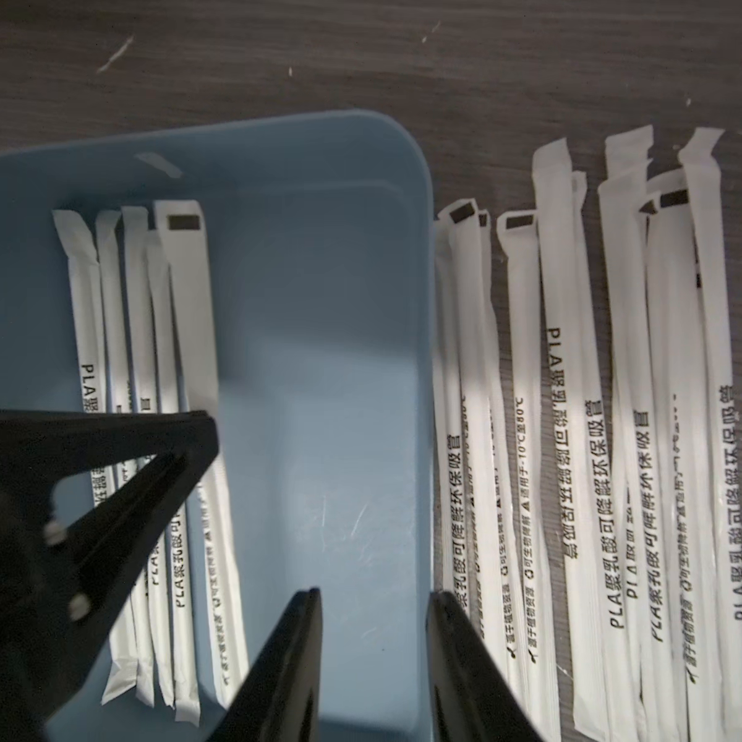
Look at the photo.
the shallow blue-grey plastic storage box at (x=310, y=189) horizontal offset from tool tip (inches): left 1.3
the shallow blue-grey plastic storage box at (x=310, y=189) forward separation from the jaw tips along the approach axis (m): 0.123
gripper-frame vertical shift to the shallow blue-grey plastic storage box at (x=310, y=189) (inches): up 2.9
